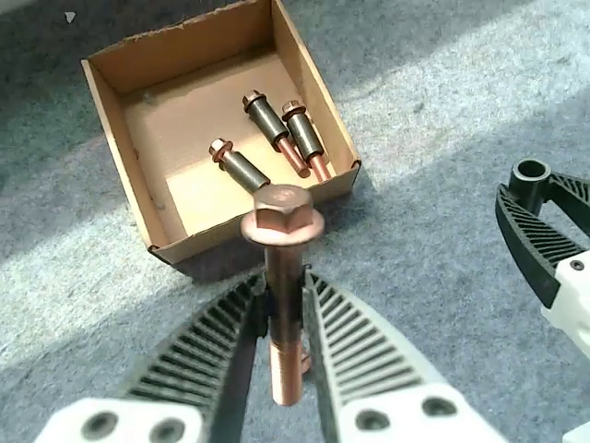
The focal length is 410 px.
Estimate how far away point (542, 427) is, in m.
0.280
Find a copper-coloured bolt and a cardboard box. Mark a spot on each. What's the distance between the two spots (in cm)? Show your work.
Copper-coloured bolt: at (304, 134), depth ≈ 32.3 cm
Cardboard box: at (169, 87), depth ≈ 35.0 cm
Offset in the image plane ≈ 12.1 cm
Depth offset = 35.0 - 32.3 = 2.7 cm
Distance = sqrt(offset in the image plane^2 + depth offset^2) = sqrt(12.1^2 + 2.7^2) = 12.4 cm
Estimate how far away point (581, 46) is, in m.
0.365
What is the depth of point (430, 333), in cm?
29.8
